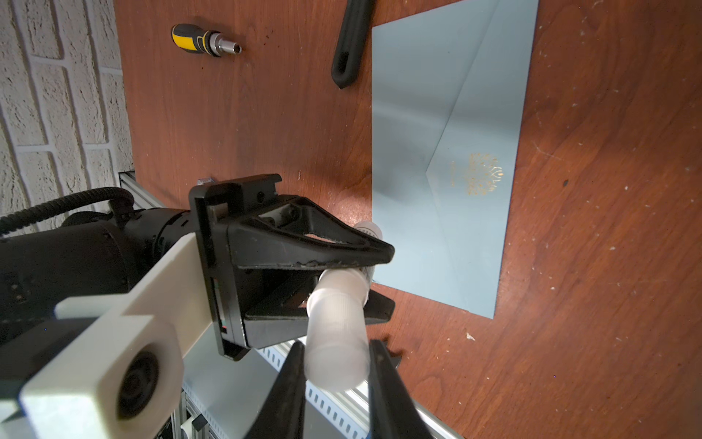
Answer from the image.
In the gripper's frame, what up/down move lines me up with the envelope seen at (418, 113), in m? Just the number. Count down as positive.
-0.066
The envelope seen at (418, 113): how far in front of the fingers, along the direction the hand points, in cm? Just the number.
15.2
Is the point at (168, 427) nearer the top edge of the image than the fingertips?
No
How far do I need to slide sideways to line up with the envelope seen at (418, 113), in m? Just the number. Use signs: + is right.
+0.070
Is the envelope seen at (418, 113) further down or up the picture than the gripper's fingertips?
Up
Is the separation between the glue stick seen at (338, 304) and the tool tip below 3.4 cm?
Yes
